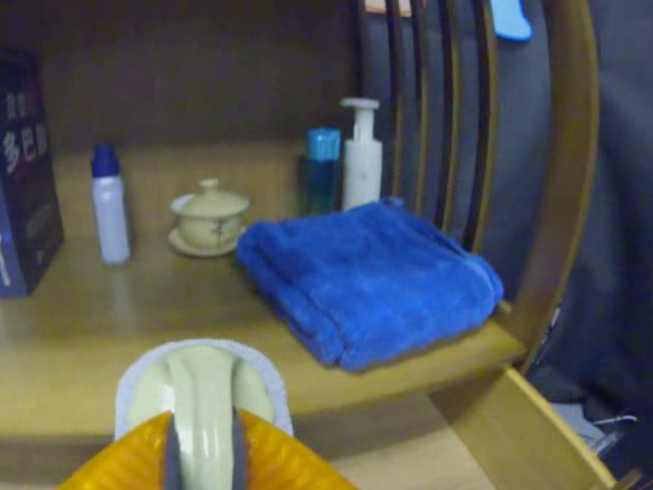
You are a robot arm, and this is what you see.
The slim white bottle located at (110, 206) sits 0.374 metres from the camera.
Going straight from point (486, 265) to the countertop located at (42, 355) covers 0.351 metres.
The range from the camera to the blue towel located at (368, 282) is 0.292 metres.
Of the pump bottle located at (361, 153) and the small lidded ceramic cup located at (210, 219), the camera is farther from the pump bottle.
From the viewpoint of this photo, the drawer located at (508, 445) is 0.290 metres away.
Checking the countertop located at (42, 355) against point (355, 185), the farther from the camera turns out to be point (355, 185).
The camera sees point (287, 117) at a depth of 0.514 metres.
